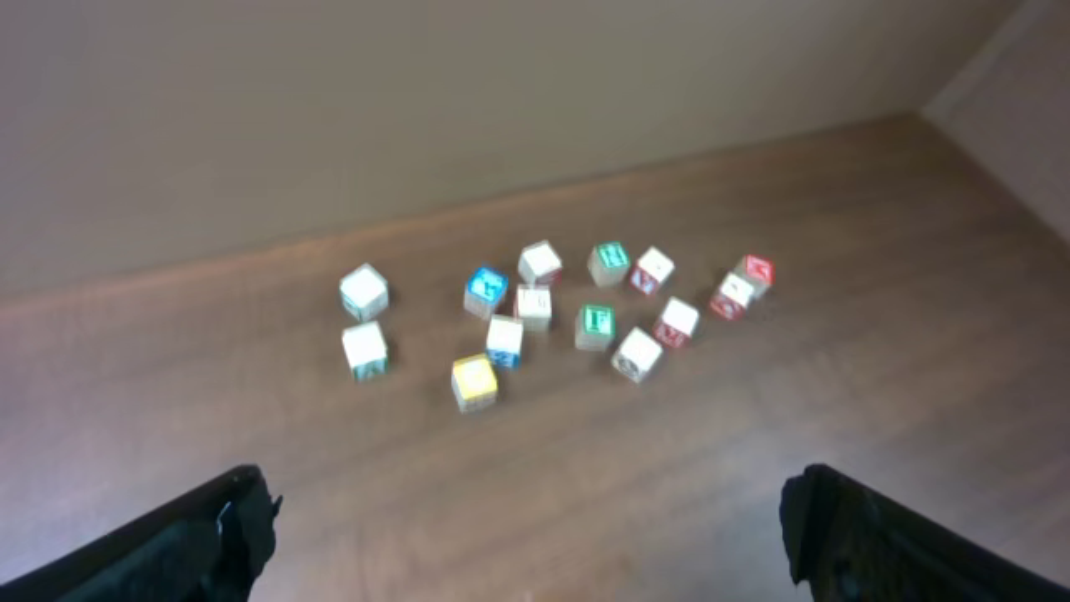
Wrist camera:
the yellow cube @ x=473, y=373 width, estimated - 3.4 cm
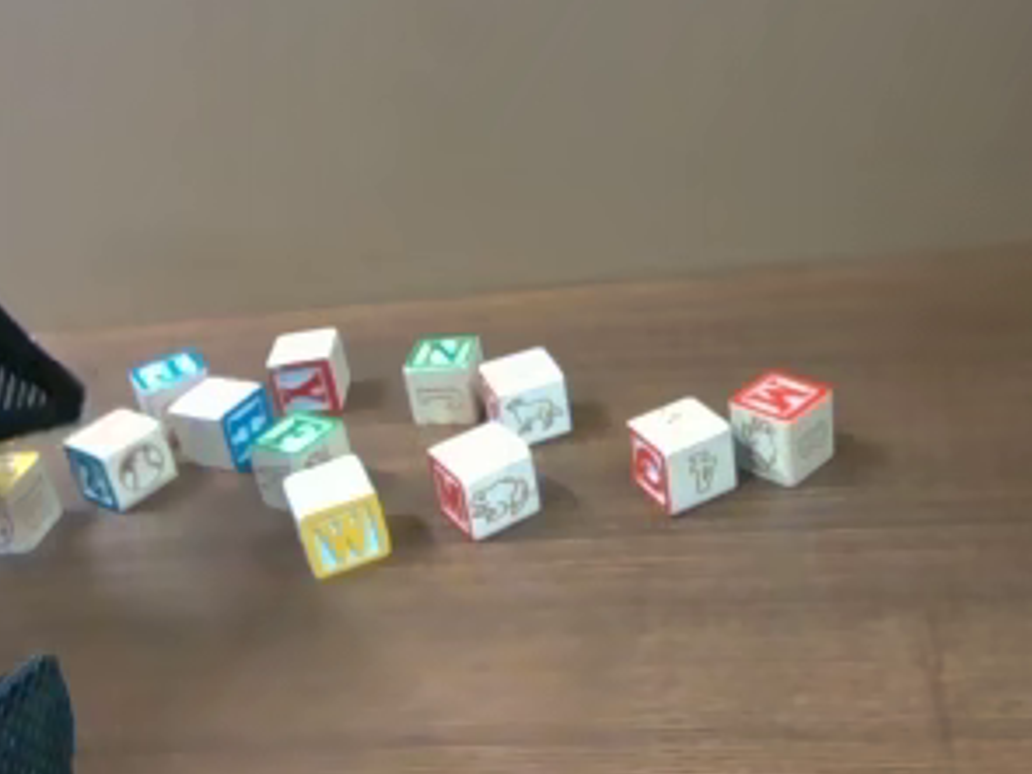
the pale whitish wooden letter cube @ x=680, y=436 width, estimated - 4.0 cm
